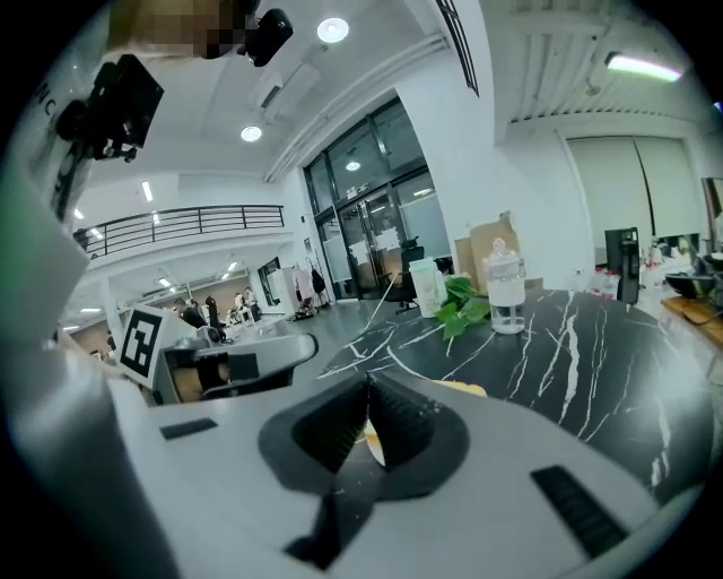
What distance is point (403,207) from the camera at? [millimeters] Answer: Roughly 3365 mm
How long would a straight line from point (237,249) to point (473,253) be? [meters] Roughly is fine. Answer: Roughly 5.53 m
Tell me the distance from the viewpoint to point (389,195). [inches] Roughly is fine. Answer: Roughly 133 in
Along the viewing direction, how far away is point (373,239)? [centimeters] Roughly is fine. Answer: Roughly 385 cm
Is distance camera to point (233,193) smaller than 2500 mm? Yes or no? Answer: No
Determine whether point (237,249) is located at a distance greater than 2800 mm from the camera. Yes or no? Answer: Yes
